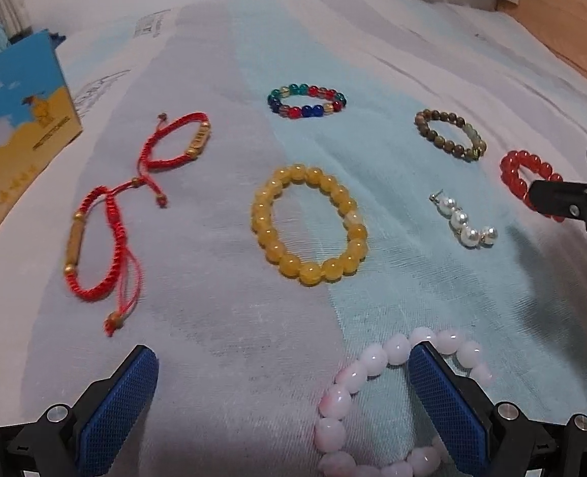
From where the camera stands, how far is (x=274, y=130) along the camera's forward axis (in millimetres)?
220

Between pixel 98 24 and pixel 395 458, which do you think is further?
pixel 98 24

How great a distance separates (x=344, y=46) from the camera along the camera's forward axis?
0.43 metres

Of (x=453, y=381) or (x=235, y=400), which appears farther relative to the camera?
(x=235, y=400)

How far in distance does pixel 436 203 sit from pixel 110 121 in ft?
0.96

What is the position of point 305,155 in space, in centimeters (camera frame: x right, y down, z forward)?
(0.8, -5.4, 19.8)

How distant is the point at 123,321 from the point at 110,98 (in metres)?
0.33

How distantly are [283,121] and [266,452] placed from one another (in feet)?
0.72

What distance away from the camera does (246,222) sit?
0.515ft

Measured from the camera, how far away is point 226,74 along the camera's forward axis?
324 millimetres

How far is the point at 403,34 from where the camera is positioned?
0.56 m

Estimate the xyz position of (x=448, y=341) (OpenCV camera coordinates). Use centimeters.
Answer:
(6.5, 4.2, 11.5)

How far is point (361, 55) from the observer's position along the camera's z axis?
39.3 cm

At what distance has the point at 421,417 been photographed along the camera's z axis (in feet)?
0.32

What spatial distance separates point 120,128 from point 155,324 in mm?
208

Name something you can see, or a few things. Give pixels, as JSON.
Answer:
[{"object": "pink bracelet", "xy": [366, 417]}]

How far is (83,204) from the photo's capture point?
6.18 inches

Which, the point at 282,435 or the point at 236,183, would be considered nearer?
the point at 282,435
